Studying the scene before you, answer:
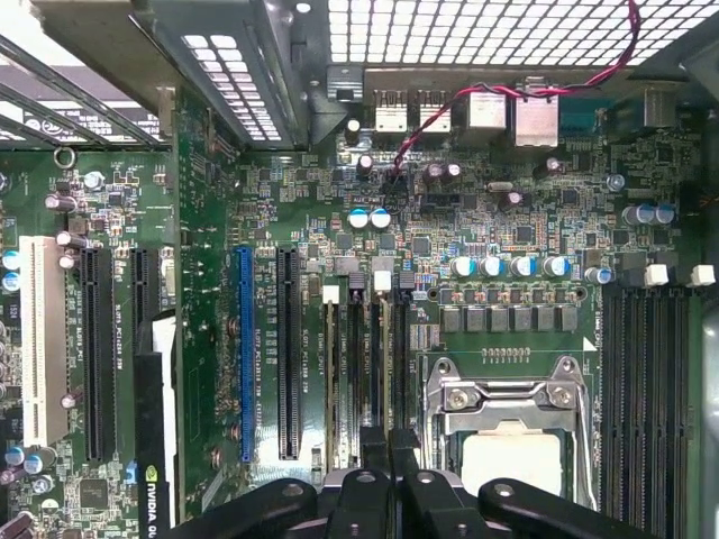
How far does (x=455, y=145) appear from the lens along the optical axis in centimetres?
19.1

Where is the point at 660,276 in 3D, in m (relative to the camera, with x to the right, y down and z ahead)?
(0.124, 0.000, 0.180)

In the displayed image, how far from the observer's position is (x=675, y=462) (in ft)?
0.65

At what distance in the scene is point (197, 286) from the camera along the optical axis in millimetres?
134

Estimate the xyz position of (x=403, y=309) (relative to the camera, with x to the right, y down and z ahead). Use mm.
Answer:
(20, 14, 194)

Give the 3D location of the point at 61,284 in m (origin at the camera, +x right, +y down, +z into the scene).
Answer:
(-0.126, 0.004, 0.188)

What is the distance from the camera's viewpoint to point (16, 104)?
0.465 feet

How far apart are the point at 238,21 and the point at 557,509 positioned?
12.7 cm

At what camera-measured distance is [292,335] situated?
191 millimetres

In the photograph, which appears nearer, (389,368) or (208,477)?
(208,477)

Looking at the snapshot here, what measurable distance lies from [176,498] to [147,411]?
0.03 metres

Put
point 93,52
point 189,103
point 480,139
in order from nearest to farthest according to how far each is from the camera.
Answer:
point 93,52 → point 189,103 → point 480,139

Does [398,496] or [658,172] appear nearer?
[398,496]

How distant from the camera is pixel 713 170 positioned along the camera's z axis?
7.58 inches

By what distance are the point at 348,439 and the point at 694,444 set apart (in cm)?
15.7

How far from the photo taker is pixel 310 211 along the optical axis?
7.65 inches

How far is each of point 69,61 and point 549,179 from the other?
0.594 feet

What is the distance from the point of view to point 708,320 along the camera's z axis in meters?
0.20

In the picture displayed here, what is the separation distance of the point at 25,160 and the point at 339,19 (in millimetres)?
153

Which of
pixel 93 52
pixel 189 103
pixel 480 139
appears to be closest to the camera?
pixel 93 52

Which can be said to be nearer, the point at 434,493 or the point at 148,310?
the point at 434,493

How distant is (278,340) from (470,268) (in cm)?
8.7

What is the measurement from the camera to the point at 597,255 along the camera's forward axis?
7.72 inches
